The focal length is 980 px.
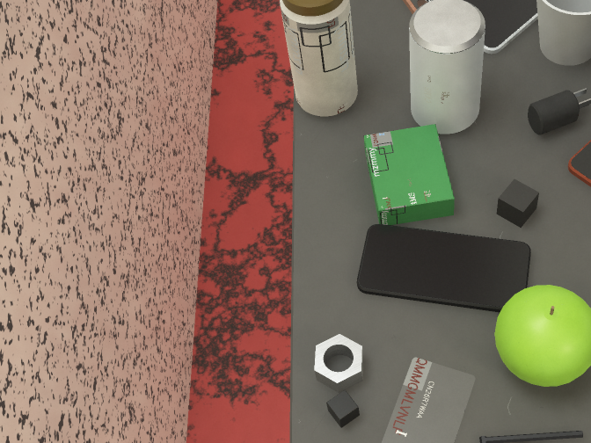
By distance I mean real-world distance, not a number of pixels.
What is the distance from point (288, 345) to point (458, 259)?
1.004m

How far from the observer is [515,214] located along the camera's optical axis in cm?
86.7

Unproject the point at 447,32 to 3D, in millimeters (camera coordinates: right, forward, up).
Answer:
(131, 851, 163)

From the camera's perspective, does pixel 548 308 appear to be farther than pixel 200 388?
No

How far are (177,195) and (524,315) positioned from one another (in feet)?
3.637

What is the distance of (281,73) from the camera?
2198mm

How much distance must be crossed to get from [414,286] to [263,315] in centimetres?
104.1

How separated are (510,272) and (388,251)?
0.107 meters

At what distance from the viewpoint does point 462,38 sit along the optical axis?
2.776 feet

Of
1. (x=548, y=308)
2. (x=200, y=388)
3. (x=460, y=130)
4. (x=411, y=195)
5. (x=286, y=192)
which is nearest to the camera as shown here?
(x=548, y=308)

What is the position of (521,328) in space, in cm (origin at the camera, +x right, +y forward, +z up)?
(17.3, 75.2, -8.2)

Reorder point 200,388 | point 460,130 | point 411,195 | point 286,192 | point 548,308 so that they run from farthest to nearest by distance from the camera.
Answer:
point 286,192, point 200,388, point 460,130, point 411,195, point 548,308

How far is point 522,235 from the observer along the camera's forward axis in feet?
2.869

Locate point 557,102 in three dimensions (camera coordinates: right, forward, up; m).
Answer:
(0.242, 0.909, 0.110)

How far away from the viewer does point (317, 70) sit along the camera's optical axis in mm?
909

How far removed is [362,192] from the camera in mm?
919

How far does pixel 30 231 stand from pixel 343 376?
426mm

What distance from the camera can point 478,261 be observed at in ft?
2.807

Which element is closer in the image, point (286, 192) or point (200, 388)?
point (200, 388)

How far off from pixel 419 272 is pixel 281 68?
1412 mm

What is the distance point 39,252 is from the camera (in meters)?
1.075

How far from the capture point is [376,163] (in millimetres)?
900
